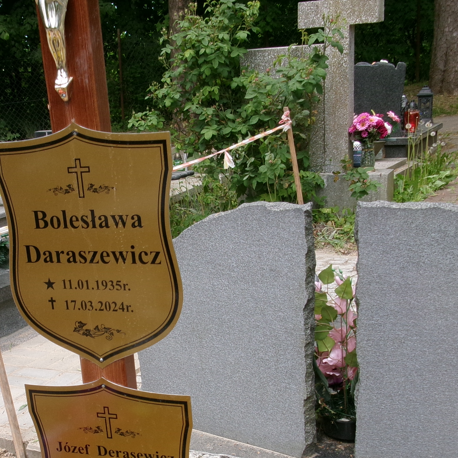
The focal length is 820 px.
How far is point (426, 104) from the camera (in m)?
7.728
